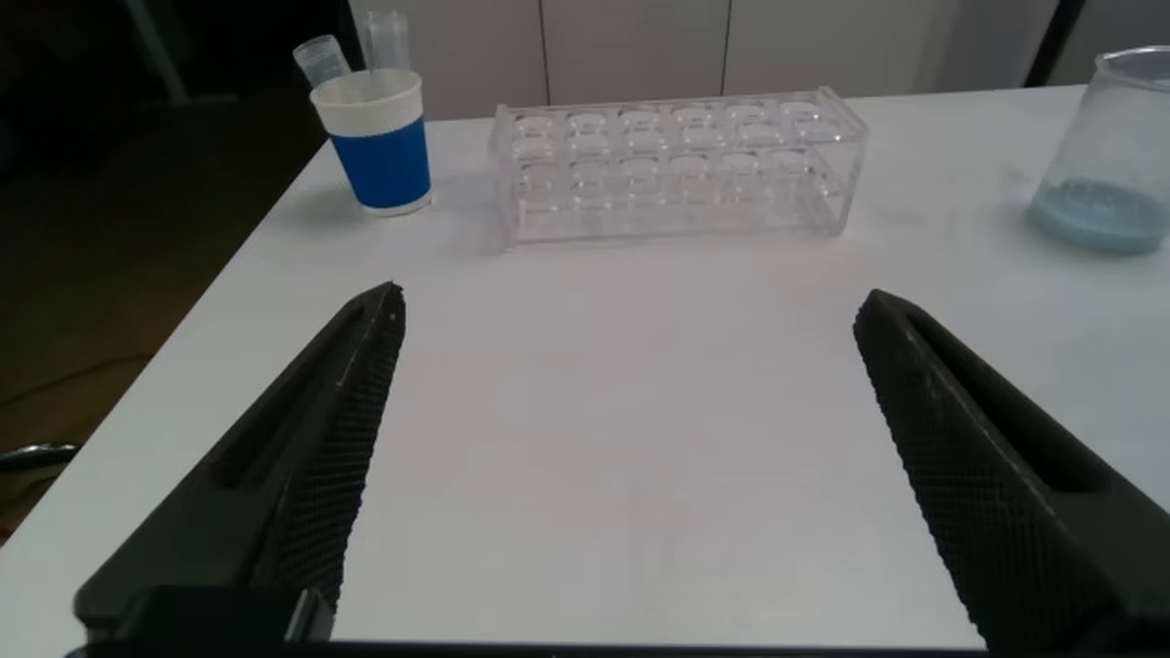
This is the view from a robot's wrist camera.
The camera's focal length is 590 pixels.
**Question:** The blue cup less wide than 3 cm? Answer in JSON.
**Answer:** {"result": false}

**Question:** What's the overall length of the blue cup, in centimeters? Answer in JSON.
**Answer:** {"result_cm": 10.5}

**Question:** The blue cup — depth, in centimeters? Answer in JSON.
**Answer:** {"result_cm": 44.1}

